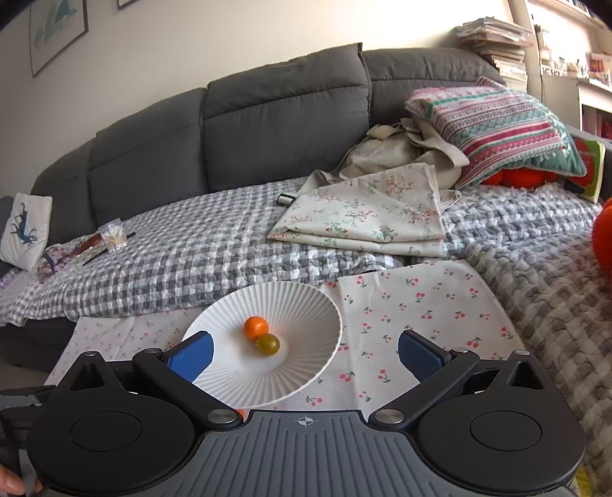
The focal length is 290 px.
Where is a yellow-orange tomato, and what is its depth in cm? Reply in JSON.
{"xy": [256, 327], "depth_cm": 37.3}
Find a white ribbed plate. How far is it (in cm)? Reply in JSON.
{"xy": [245, 378], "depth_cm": 32.3}
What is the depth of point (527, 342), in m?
0.247
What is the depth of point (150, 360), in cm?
7.9
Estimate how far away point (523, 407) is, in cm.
4.8
